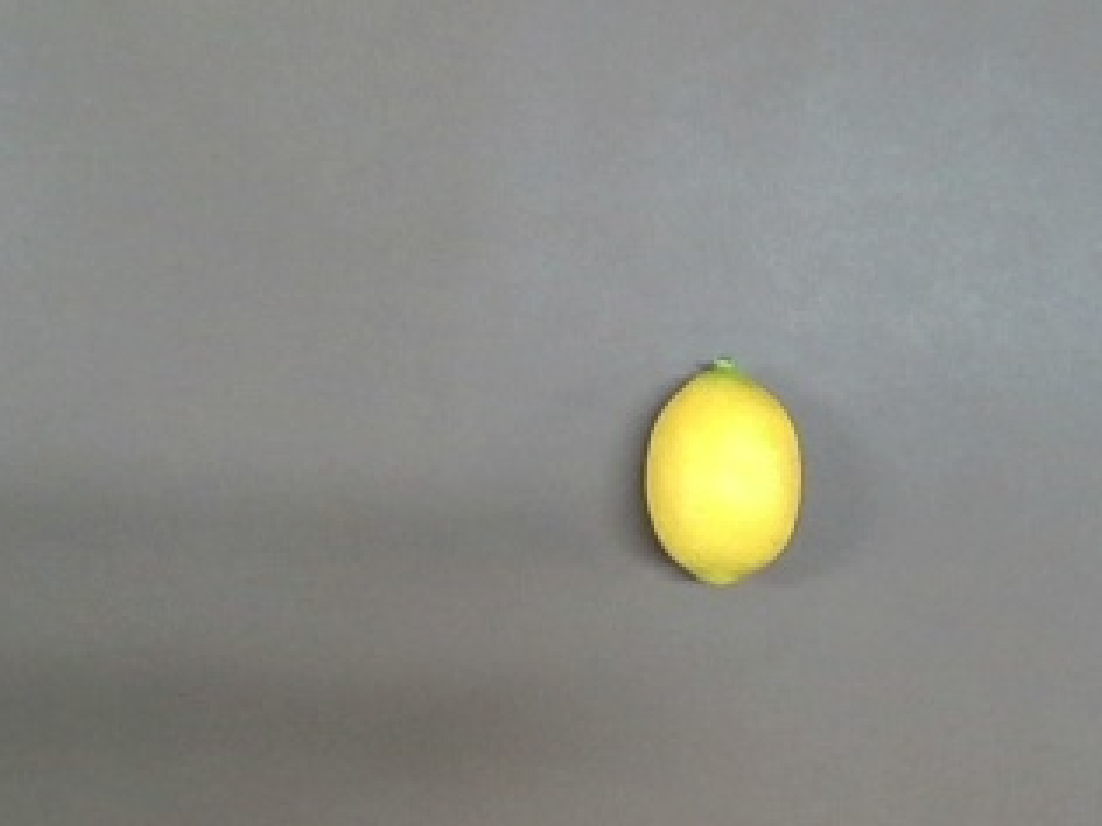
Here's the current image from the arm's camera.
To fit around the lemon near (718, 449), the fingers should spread 2.4 in.
